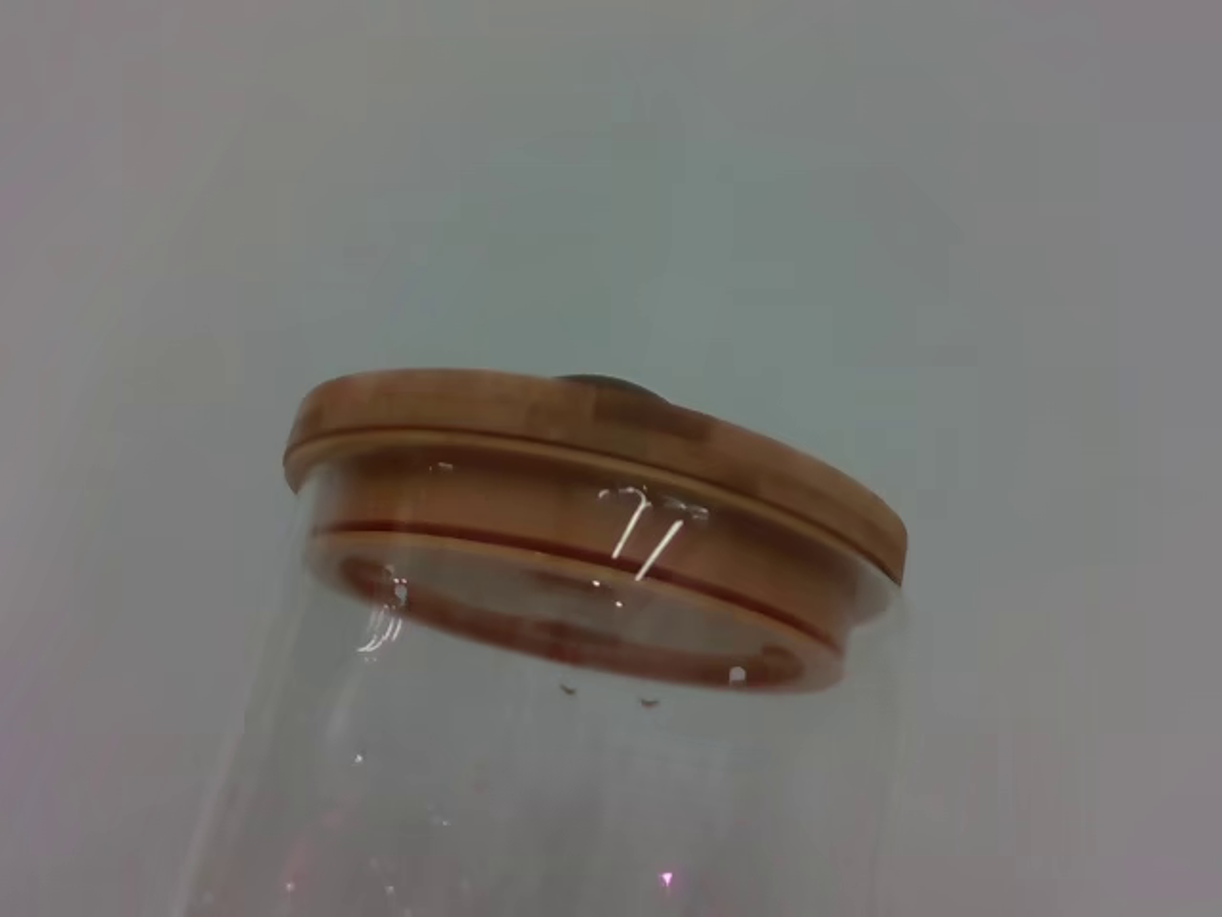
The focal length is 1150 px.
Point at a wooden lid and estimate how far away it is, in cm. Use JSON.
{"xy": [613, 425], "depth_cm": 23.0}
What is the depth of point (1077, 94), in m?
0.44
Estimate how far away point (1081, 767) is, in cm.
36.7
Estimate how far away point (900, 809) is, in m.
0.38
